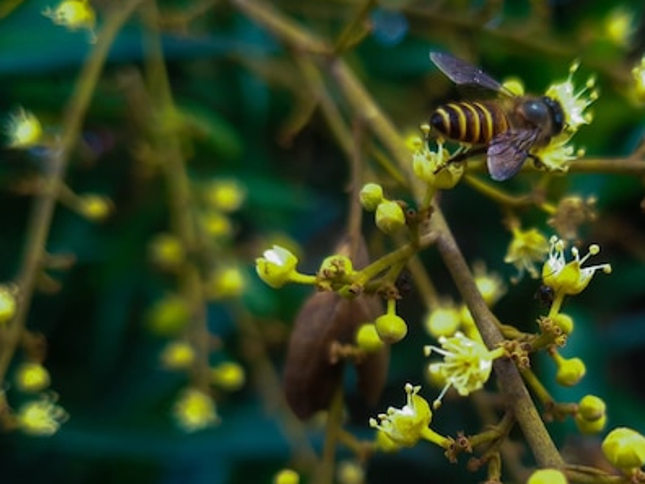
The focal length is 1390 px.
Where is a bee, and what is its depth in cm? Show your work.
Pixel: (494, 119)
Edges: (430, 57), (543, 145)
Size in the image = √((543 − 430)² + (145 − 57)²) = 143 px
Actual size ≈ 1.2 cm
Depth = focal length × actual size ÷ size in the image = 1390 × 1.2 ÷ 143 = 11.7 cm
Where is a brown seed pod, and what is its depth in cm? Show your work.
Pixel: (323, 341)
Edges: (308, 418), (362, 240)
Size in the image = √((362 − 308)² + (418 − 240)²) = 186 px
Actual size ≈ 1.7 cm
Depth = focal length × actual size ÷ size in the image = 1390 × 1.7 ÷ 186 = 12.7 cm
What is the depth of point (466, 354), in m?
0.11
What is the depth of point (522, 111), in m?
0.12
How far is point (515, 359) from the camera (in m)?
0.10
